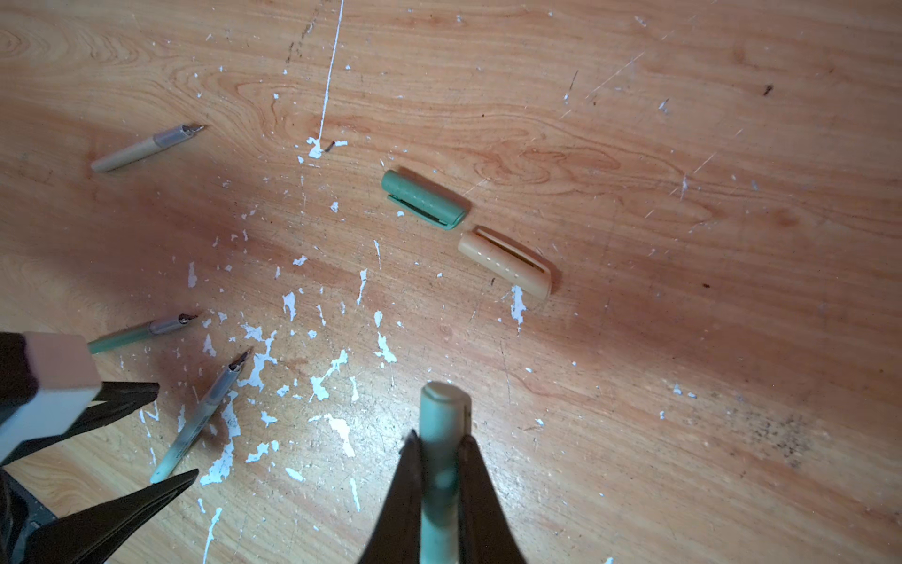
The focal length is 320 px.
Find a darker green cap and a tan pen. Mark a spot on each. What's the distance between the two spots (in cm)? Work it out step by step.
Darker green cap: at (421, 198), depth ~ 19.7 cm
Tan pen: at (146, 146), depth ~ 26.7 cm
Difference in the image plane ~ 24.4 cm
Depth difference = 26.7 - 19.7 = 7.0 cm
Distance = sqrt(difference in the image plane**2 + depth difference**2) = sqrt(24.4**2 + 7.0**2) = 25.4 cm
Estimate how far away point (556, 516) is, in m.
0.17
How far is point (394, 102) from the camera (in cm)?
21.8
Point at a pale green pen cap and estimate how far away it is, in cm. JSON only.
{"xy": [442, 405], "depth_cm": 8.4}
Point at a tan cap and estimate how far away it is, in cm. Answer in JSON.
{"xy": [506, 264], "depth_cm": 18.1}
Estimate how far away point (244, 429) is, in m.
0.23
